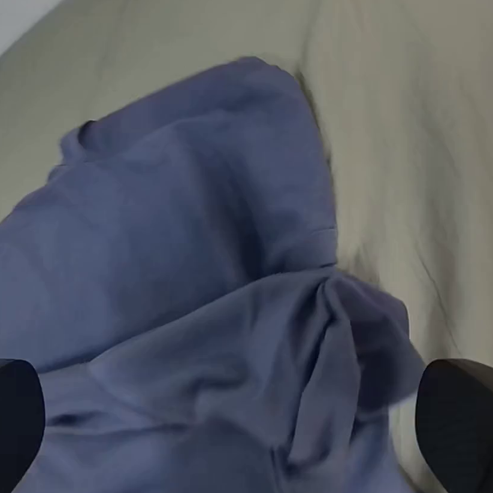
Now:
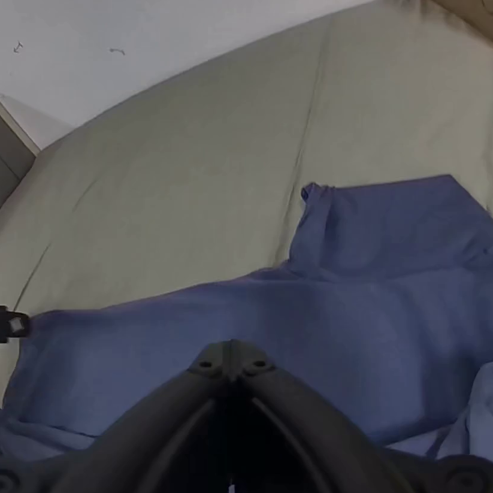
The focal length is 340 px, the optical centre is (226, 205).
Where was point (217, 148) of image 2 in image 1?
[17, 133]
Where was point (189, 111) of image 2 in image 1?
[6, 92]
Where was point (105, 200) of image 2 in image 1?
out of view
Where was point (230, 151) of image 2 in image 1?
[26, 134]
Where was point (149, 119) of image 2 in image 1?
out of view
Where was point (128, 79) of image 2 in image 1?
out of view
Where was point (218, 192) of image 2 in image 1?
[12, 190]
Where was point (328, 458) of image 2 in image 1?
on the gripper
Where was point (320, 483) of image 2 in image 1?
on the gripper
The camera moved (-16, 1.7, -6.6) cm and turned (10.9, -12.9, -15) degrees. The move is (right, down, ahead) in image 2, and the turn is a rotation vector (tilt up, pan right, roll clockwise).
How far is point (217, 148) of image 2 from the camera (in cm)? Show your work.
Match in image 1: (17, 133)
Lens distortion: too large to triangulate
Depth ~ 57.2 cm
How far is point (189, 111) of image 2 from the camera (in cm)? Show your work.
Match in image 1: (6, 92)
Lens distortion: too large to triangulate
Depth ~ 75.8 cm
